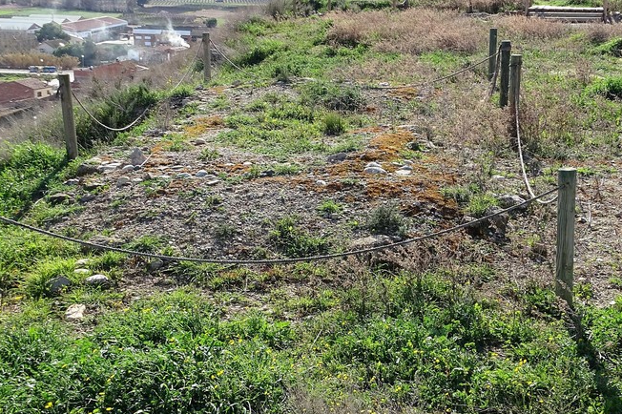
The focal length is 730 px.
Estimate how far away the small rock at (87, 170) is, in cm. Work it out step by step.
Edge pixels: (76, 171), (98, 166)
Real size ≈ 29.6 cm
Size in the image = √((98 − 76)² + (171 − 166)²) = 23 px
Distance = focal length × real size ÷ size in the image = 730 × 29.6 ÷ 23 = 939.5 cm
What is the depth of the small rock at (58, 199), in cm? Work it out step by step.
Edge pixels: (46, 201), (72, 197)
Real size ≈ 31.3 cm
Size in the image = √((72 − 46)² + (201 − 197)²) = 26 px
Distance = focal length × real size ÷ size in the image = 730 × 31.3 ÷ 26 = 878.8 cm
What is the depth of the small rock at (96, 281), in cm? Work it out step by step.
Edge pixels: (85, 280), (109, 280)
Real size ≈ 22.1 cm
Size in the image = 109 − 85 = 24 px
Distance = focal length × real size ÷ size in the image = 730 × 22.1 ÷ 24 = 672.2 cm
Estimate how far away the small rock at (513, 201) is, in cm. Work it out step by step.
Edge pixels: (499, 205), (524, 198)
Real size ≈ 28.4 cm
Size in the image = √((524 − 499)² + (205 − 198)²) = 26 px
Distance = focal length × real size ÷ size in the image = 730 × 28.4 ÷ 26 = 797.4 cm
